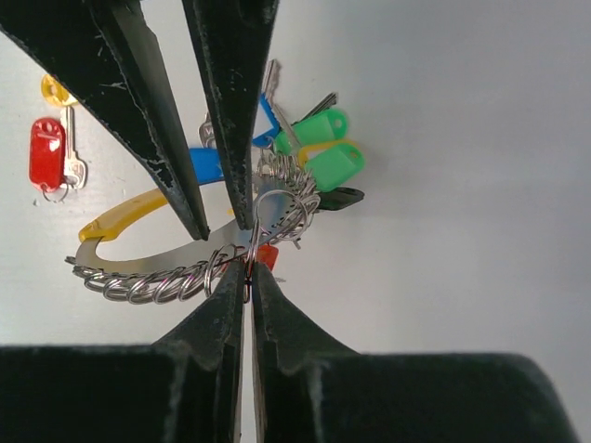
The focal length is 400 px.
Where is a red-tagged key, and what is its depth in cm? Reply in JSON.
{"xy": [47, 134], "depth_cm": 25.6}
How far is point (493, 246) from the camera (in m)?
0.279
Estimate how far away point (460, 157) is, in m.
0.260
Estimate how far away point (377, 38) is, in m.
0.239
